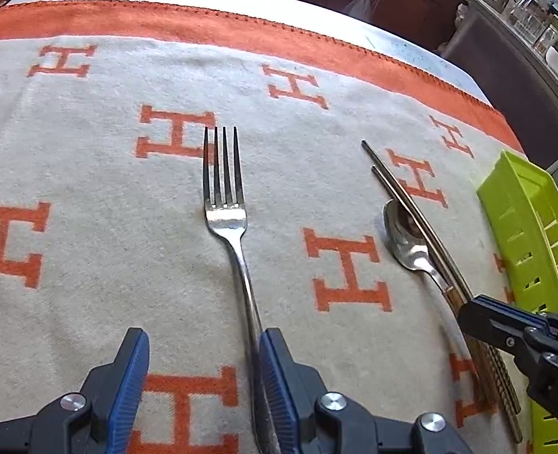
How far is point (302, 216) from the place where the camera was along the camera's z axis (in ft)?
0.615

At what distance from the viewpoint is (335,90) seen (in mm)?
269

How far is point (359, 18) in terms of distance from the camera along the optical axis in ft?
2.909

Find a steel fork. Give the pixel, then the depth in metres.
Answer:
[235,250], 0.161 metres

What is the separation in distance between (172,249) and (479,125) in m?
0.397

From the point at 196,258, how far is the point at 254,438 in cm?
8.5

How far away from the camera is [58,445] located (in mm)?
51

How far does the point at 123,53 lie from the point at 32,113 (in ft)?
0.286

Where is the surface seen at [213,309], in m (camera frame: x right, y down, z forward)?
(-0.028, 0.036, 0.144)

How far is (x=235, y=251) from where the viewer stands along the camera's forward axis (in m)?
0.161

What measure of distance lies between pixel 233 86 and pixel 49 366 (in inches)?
8.12

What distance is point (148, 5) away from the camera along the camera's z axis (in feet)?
0.857

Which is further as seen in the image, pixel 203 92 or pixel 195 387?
pixel 203 92

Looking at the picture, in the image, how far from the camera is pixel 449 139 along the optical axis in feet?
0.998

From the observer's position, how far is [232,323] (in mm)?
144

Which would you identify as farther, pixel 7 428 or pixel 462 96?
pixel 462 96

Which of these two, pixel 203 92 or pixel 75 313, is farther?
pixel 203 92

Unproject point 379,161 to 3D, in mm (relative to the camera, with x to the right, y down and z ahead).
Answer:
(73, -46, 235)
